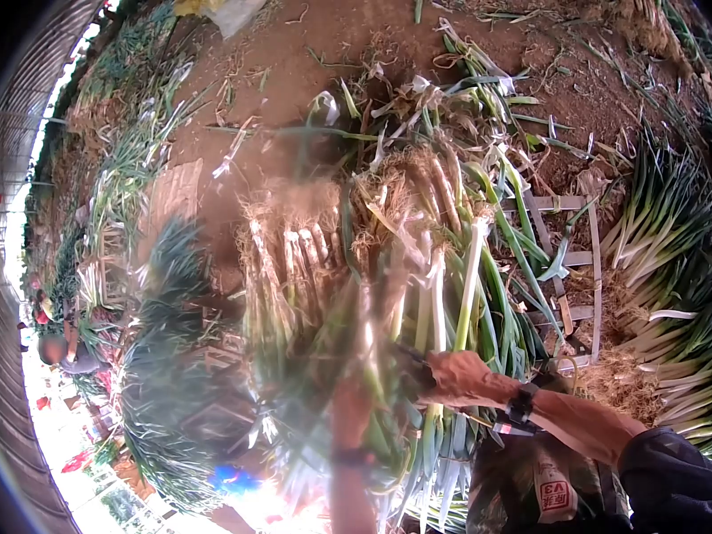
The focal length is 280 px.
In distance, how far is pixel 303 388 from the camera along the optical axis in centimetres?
58.5

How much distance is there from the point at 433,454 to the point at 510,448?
6.79 inches

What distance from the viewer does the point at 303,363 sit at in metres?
0.614

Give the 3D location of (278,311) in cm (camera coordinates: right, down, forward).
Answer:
(-19.3, 10.9, 65.6)

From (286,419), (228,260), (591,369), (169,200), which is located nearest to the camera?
(286,419)

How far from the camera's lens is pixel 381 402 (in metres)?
0.500

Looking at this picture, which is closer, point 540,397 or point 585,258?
point 540,397

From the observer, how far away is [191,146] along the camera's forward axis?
4.465ft

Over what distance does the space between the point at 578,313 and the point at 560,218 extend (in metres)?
0.413

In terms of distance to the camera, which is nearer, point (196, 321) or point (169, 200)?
point (196, 321)

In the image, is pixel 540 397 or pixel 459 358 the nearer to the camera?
pixel 540 397

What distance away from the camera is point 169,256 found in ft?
4.334

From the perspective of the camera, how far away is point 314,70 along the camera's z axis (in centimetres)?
108.9

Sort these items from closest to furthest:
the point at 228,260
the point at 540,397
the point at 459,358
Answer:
the point at 540,397, the point at 459,358, the point at 228,260

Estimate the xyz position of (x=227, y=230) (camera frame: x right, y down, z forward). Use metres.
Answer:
(-0.644, -0.186, 1.259)

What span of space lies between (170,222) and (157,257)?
236mm

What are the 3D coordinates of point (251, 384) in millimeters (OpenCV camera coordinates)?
(-354, 386, 807)

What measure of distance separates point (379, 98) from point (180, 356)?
4.946ft

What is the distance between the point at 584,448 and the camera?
0.186m

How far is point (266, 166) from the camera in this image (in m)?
1.176

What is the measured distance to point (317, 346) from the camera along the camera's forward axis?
606 millimetres

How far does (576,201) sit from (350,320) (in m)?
0.736

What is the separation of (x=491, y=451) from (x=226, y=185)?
1.507 m
